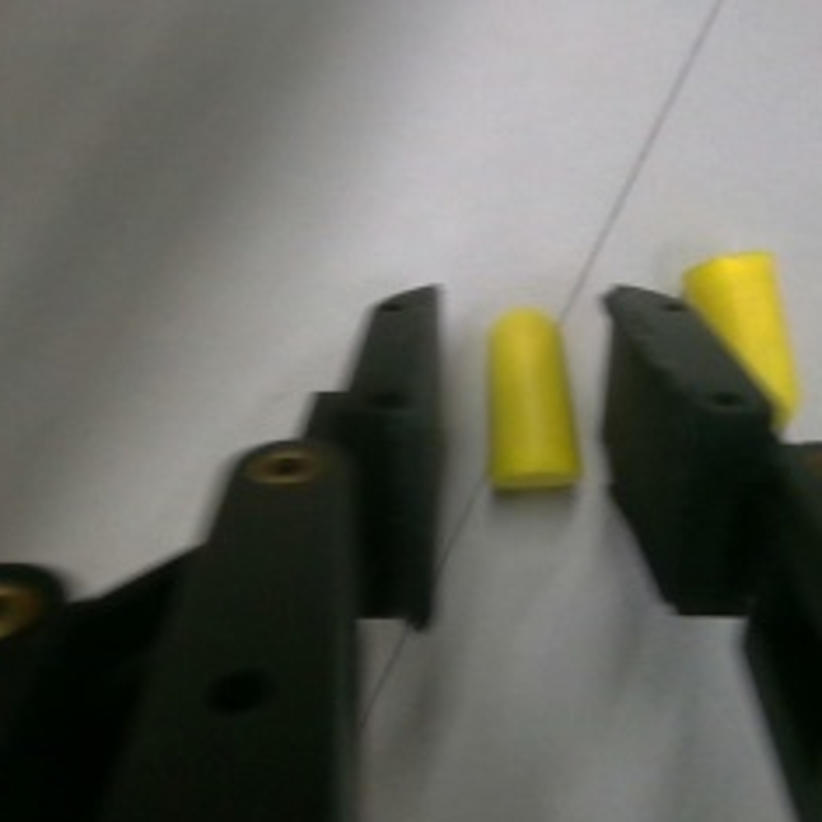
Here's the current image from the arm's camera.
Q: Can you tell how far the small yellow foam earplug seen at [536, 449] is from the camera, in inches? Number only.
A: 3.8
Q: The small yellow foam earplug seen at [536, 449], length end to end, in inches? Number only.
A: 1.0
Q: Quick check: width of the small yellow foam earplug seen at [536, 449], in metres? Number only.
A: 0.010
